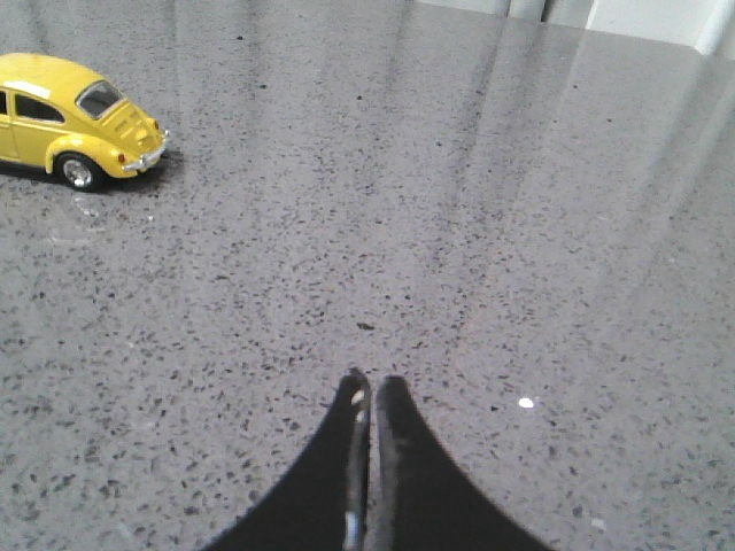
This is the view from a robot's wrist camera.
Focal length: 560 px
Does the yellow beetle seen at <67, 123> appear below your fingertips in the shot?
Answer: No
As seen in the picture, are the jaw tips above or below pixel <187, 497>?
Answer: Above
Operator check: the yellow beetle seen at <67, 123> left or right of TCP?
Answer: Left
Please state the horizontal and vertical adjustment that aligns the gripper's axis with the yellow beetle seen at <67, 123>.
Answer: Left by 12.8cm / up by 4.2cm
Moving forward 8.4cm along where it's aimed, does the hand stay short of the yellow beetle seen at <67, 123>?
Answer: Yes
